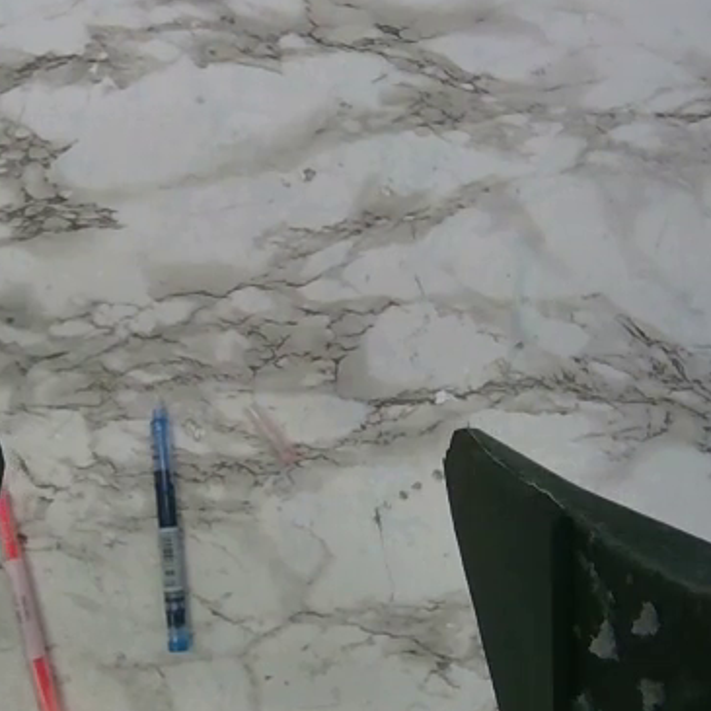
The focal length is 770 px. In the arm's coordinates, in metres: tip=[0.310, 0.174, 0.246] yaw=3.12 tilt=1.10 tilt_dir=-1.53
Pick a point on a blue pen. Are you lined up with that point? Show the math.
Blue pen: at (162, 454)
Going straight down, the gripper lands at: (303, 496)
Error right in the picture ≈ -0.067 m
Error up in the picture ≈ 0.021 m
Picture right, in the arm's axes = (cos(yaw), sin(yaw)) = (cos(3.12), sin(3.12)) = (-1.000, 0.022)
Picture up, in the arm's axes = (-sin(yaw), cos(yaw)) = (-0.022, -1.000)
Move = error right · picture right + error up · picture up = -0.067 · (-1.000, 0.022) + 0.021 · (-0.022, -1.000) = (0.067, -0.022) m
Target = tip + move = (0.310, 0.174) + (0.067, -0.022) = (0.377, 0.152) m
Length of the move = √(0.067² + (-0.022)²) = 0.071 m
Lined up (within 0.02 m)? 0.071 ≥ 0.02, so no
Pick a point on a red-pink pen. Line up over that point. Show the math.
Red-pink pen: at (20, 587)
Going straight down, the gripper lands at: (303, 496)
Error right in the picture ≈ -0.139 m
Error up in the picture ≈ -0.042 m
Picture right, in the arm's axes = (cos(yaw), sin(yaw)) = (cos(3.12), sin(3.12)) = (-1.000, 0.022)
Picture up, in the arm's axes = (-sin(yaw), cos(yaw)) = (-0.022, -1.000)
Move = error right · picture right + error up · picture up = -0.139 · (-1.000, 0.022) + (-0.042) · (-0.022, -1.000) = (0.140, 0.039) m
Target = tip + move = (0.310, 0.174) + (0.140, 0.039) = (0.450, 0.213) m
Length of the move = √(0.140² + 0.039²) = 0.145 m
Lined up before moving (within 0.02 m)? 0.145 ≥ 0.02, so no
